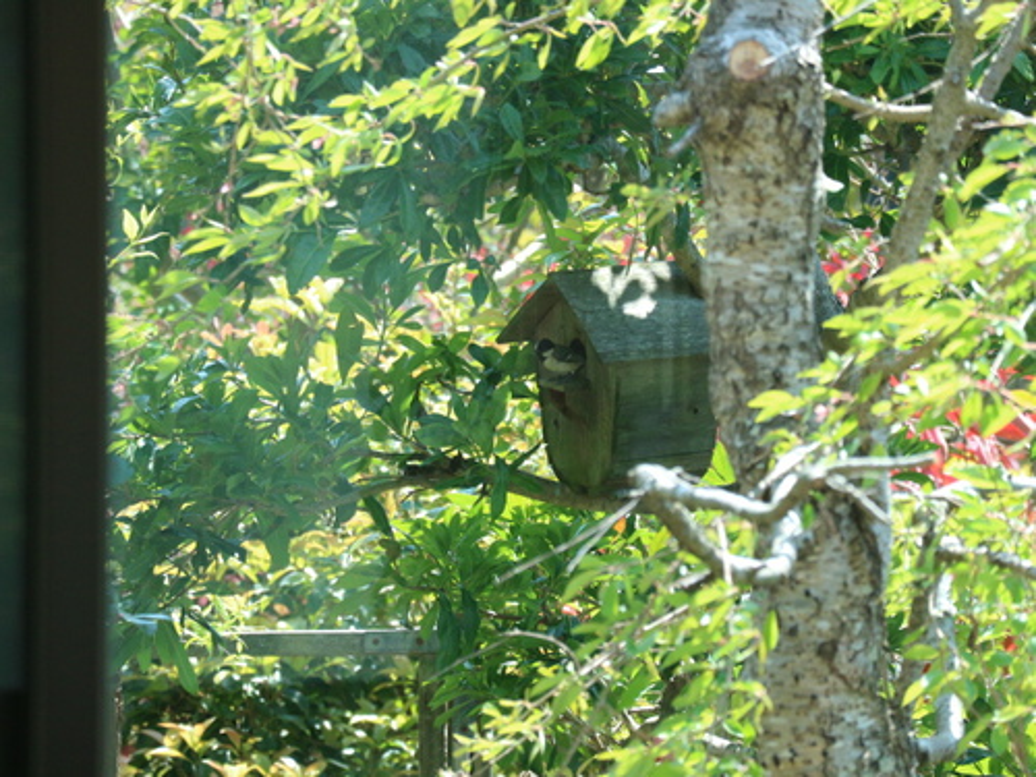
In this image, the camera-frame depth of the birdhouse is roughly 2.07 metres.
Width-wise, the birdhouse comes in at 0.19 metres.
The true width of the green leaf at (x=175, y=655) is 0.03 metres.
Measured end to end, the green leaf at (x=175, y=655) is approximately 0.09 metres.
